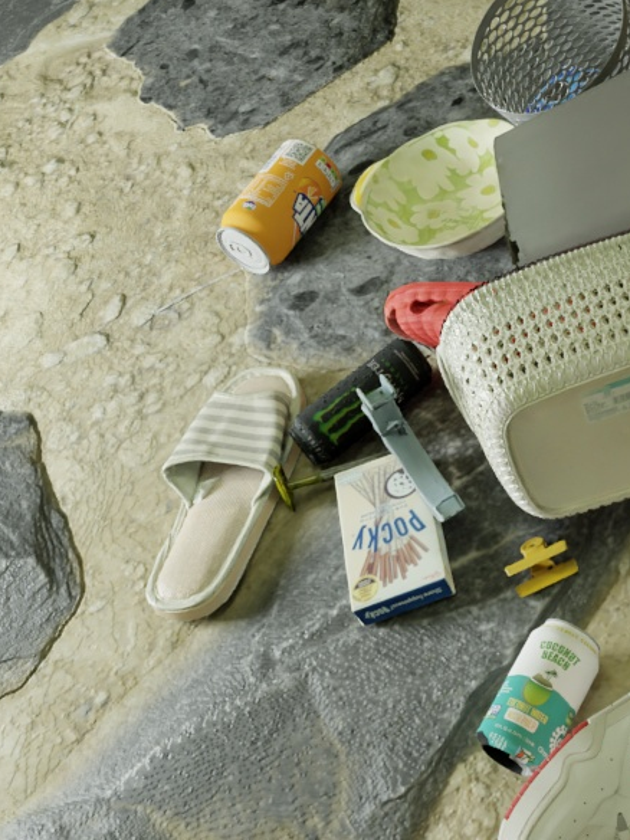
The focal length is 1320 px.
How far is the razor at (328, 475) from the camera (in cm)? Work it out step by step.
Edges: (274, 469), (379, 457)
Actual size parallel to the image plane ≈ 9.3 cm
Apparent size = sqrt((379 - 274)^2 + (469 - 457)^2) = 106 px
Distance = focal length * actual size / apparent size = 1320 * 9.3 / 106 = 115.8 cm
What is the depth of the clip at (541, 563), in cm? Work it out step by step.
Edges: (506, 574), (566, 543)
Actual size parallel to the image plane ≈ 5.3 cm
Apparent size = sqrt((566 - 506)^2 + (574 - 543)^2) = 68 px
Distance = focal length * actual size / apparent size = 1320 * 5.3 / 68 = 102.9 cm
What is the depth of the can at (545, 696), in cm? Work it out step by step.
Edges: (580, 629), (504, 767)
Actual size parallel to the image plane ≈ 11.1 cm
Apparent size = sqrt((580 - 504)^2 + (767 - 629)^2) = 158 px
Distance = focal length * actual size / apparent size = 1320 * 11.1 / 158 = 92.7 cm
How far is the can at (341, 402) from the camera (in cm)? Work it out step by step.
Edges: (300, 448), (423, 354)
Actual size parallel to the image plane ≈ 14.0 cm
Apparent size = sqrt((423 - 300)^2 + (448 - 354)^2) = 155 px
Distance = focal length * actual size / apparent size = 1320 * 14.0 / 155 = 119.2 cm
